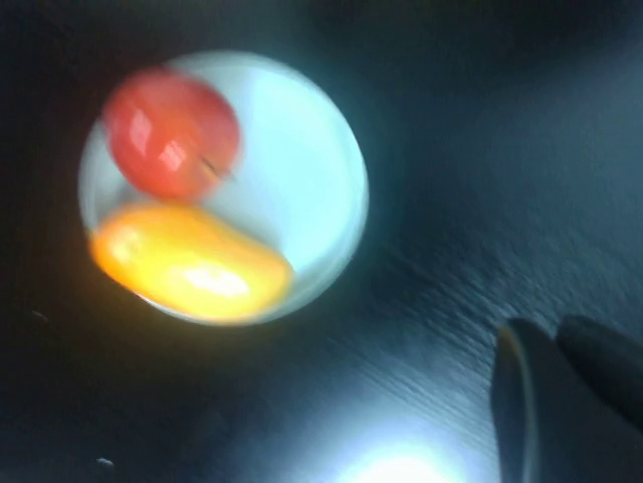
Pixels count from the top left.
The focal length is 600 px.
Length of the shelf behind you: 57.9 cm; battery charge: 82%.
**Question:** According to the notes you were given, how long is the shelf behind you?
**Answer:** The shelf behind me is 57.9 cm long.

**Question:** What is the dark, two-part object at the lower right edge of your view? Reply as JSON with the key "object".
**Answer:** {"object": "gripper"}

**Question:** Quick one: depth of the bowl at column 312, row 171? Report lengths in meters.
**Answer:** 0.393 meters

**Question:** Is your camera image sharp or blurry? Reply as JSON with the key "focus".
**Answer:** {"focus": "blurry"}

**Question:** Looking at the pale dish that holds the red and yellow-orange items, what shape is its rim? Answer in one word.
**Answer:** Round

